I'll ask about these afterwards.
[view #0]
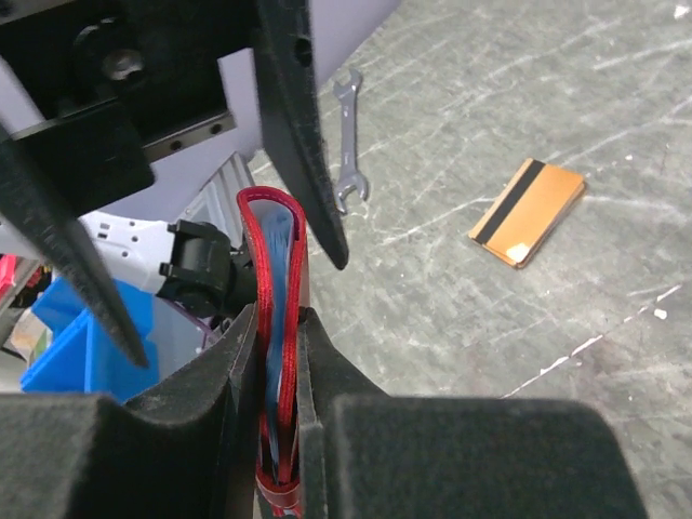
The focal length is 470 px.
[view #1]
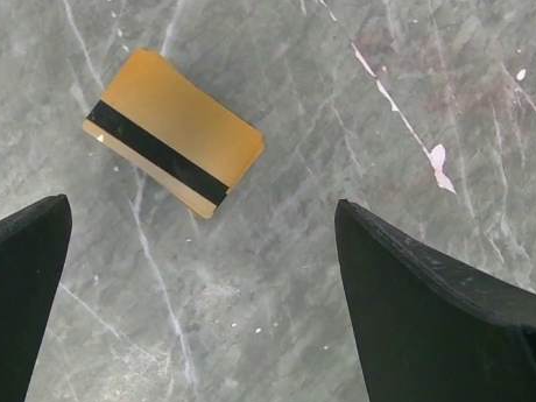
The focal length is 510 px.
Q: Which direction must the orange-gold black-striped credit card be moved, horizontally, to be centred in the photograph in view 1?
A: right
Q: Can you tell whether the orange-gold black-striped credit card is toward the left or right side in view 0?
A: right
